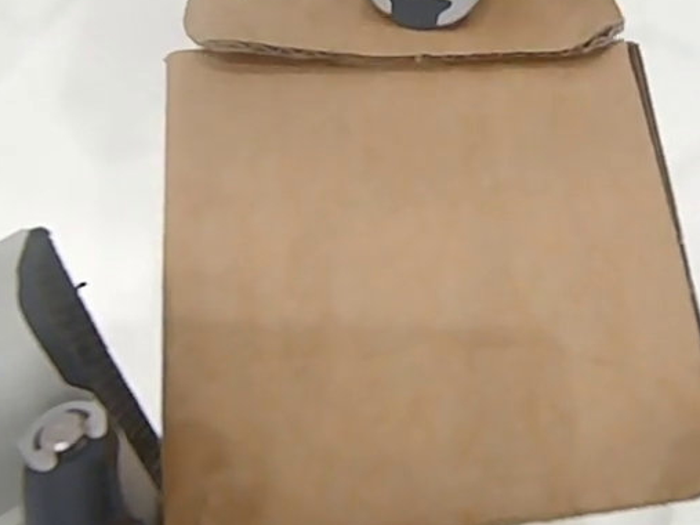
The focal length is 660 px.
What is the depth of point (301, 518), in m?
0.09
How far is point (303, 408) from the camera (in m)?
0.09
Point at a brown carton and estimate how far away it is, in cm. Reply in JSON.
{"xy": [428, 303], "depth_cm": 9.9}
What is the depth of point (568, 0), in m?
0.12
